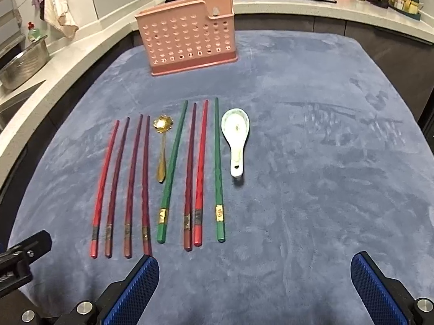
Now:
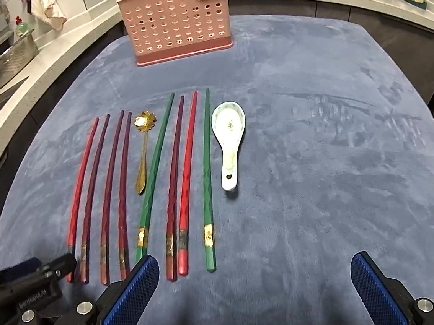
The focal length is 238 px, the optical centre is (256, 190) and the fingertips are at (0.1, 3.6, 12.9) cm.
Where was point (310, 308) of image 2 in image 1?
[303, 271]
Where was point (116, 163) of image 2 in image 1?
[138, 158]
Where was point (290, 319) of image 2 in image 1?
[286, 280]
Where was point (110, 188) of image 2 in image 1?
[133, 178]
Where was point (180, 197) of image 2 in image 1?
[195, 184]
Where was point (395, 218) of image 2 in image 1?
[375, 203]
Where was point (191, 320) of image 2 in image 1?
[203, 283]
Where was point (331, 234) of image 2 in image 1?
[319, 213]
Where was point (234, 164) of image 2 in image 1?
[241, 158]
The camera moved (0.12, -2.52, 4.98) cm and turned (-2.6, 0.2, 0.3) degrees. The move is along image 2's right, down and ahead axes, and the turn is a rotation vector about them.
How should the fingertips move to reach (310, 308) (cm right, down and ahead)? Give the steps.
Same point in image 1: (303, 271)
Lens distortion: too large to triangulate
Depth ≈ 16.5 cm
Right of the camera ≈ 4.2 cm
Down from the camera ≈ 9.2 cm
Offset = (right, down, depth) - fingertips = (4.2, 9.2, 16.5) - (0.1, 3.6, 12.9) = (4.1, 5.6, 3.6) cm
Would closing now pinch that exact spot? no
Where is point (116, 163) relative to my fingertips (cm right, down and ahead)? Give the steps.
Same point in image 1: (138, 158)
Lens distortion: too large to triangulate
Depth ≈ 24.6 cm
Right of the camera ≈ -16.7 cm
Down from the camera ≈ -3.2 cm
Offset = (right, down, depth) - fingertips = (-16.7, -3.2, 24.6) - (0.1, 3.6, 12.9) = (-16.8, -6.8, 11.7) cm
Would closing now pinch that exact spot? no
